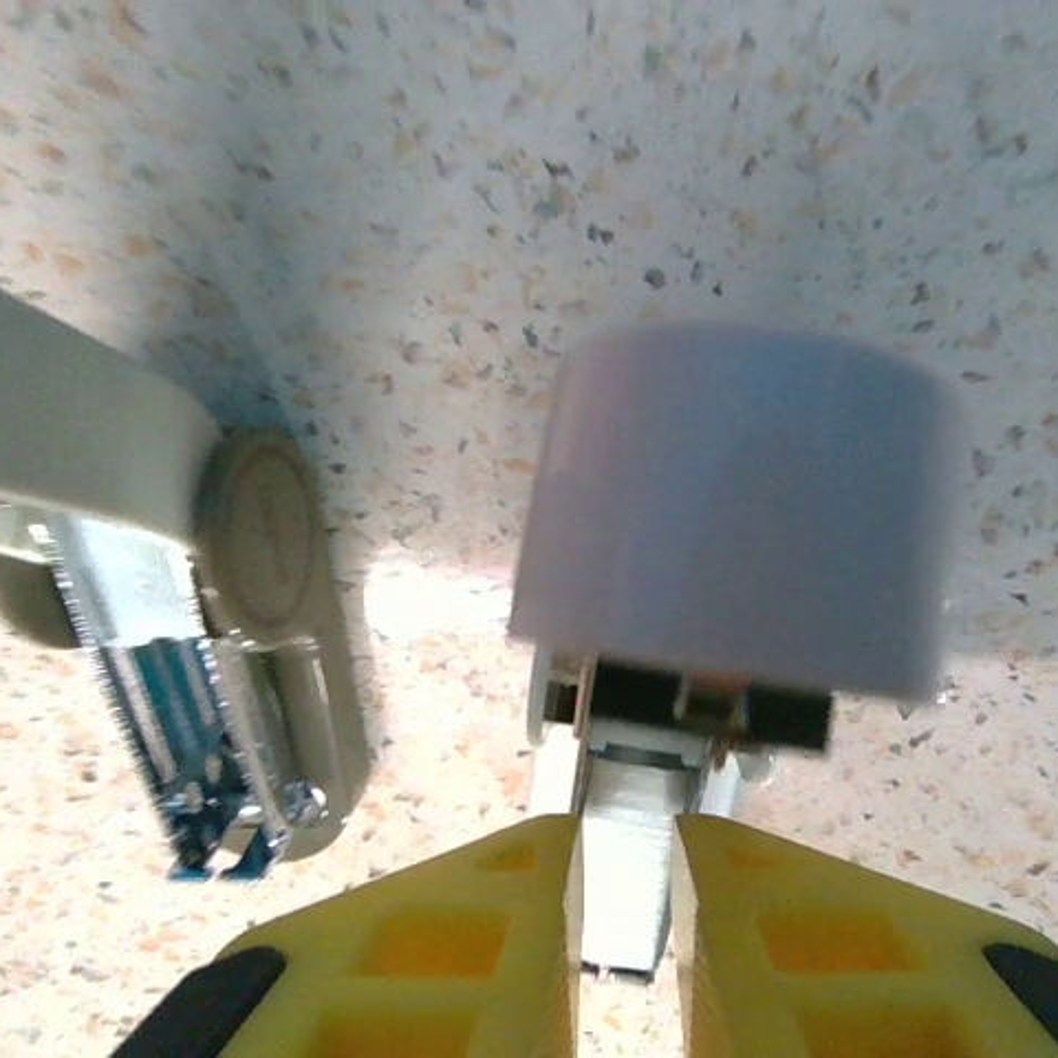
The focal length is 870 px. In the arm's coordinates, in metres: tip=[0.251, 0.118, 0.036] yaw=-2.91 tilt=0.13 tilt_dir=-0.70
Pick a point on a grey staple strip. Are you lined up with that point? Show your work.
Grey staple strip: pixel (631, 862)
Where the gripper would land: (629, 834)
Offset right in the picture ≈ 0.000 m
Offset up in the picture ≈ -0.003 m
Picture right, in the arm's axes = (cos(yaw), sin(yaw)) = (cos(-2.91), sin(-2.91)) = (-0.973, -0.230)
Picture up, in the arm's axes = (-sin(yaw), cos(yaw)) = (0.230, -0.973)
Move = offset right · picture right + offset up · picture up = 0.000 · (-0.973, -0.230) + (-0.003) · (0.230, -0.973) = (-0.001, 0.003) m
Target = tip + move = (0.251, 0.118) + (-0.001, 0.003) = (0.250, 0.121) m
Distance to move = √((-0.001)² + 0.003²) = 0.003 m
Lined up (within 0.02 m)? 0.003 < 0.02, so yes
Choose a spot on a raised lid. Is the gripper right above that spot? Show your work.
Raised lid: pixel (732, 508)
Where the gripper would land: (629, 834)
Offset right in the picture ≈ 0.009 m
Offset up in the picture ≈ 0.040 m
Picture right, in the arm's axes = (cos(yaw), sin(yaw)) = (cos(-2.91), sin(-2.91)) = (-0.973, -0.230)
Picture up, in the arm's axes = (-sin(yaw), cos(yaw)) = (0.230, -0.973)
Move = offset right · picture right + offset up · picture up = 0.009 · (-0.973, -0.230) + 0.040 · (0.230, -0.973) = (0.000, -0.041) m
Target = tip + move = (0.251, 0.118) + (0.000, -0.041) = (0.251, 0.077) m
Distance to move = √(0.000² + (-0.041)²) = 0.041 m
Lined up (within 0.02 m)? 0.041 ≥ 0.02, so no
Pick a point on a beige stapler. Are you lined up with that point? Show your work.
Beige stapler: pixel (236, 662)
Where the gripper would land: (629, 834)
Offset right in the picture ≈ -0.046 m
Offset up in the picture ≈ 0.017 m
Picture right, in the arm's axes = (cos(yaw), sin(yaw)) = (cos(-2.91), sin(-2.91)) = (-0.973, -0.230)
Picture up, in the arm's axes = (-sin(yaw), cos(yaw)) = (0.230, -0.973)
Move = offset right · picture right + offset up · picture up = -0.046 · (-0.973, -0.230) + 0.017 · (0.230, -0.973) = (0.049, -0.006) m
Target = tip + move = (0.251, 0.118) + (0.049, -0.006) = (0.300, 0.112) m
Distance to move = √(0.049² + (-0.006)²) = 0.049 m
Lined up (within 0.02 m)? 0.049 ≥ 0.02, so no
